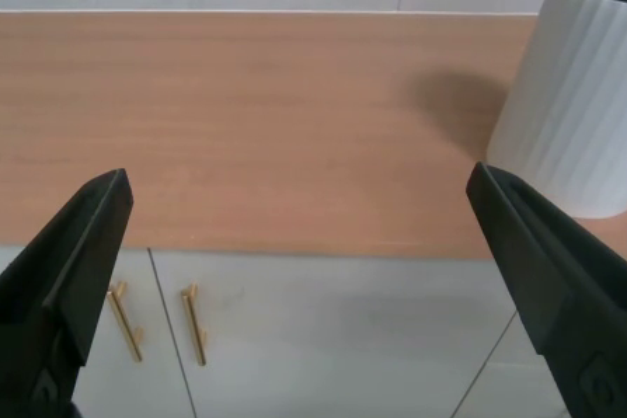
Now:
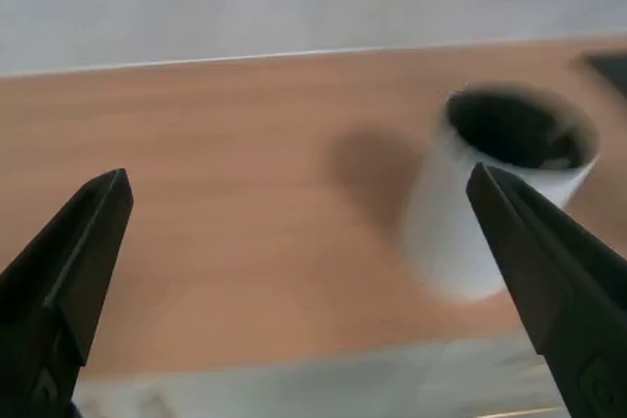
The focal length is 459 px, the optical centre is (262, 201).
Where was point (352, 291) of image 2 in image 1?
[432, 195]
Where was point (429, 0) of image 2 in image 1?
out of view
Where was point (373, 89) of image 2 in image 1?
[460, 44]
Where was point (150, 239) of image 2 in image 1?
[211, 133]
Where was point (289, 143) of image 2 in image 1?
[367, 75]
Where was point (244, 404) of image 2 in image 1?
[289, 339]
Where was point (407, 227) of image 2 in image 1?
[500, 139]
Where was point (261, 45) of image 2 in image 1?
[344, 4]
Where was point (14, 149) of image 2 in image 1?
[90, 60]
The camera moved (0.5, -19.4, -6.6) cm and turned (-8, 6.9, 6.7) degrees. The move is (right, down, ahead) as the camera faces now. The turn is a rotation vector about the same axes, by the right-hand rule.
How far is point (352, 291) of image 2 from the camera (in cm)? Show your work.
In image 1: (432, 195)
Lens distortion: small
Corrected for the turn = (432, 195) rotated by (8, -6.9, -6.7) degrees = (368, 116)
Disparity in y = 116 - 291 = -175 px
Pixels from centre = 116 - 201 = -85 px
Depth = (focal length * move down - pixels from centre * move ahead) / disparity = (459 * (-19.4) - (-85) * (-6.6)) / (-175) = (-8904.6 - 561) / (-175) = -9465.6 / (-175) = 54.1 cm
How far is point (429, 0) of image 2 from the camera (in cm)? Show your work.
In image 1: out of view, so can't triangulate
Depth by eye: about 82.1 cm
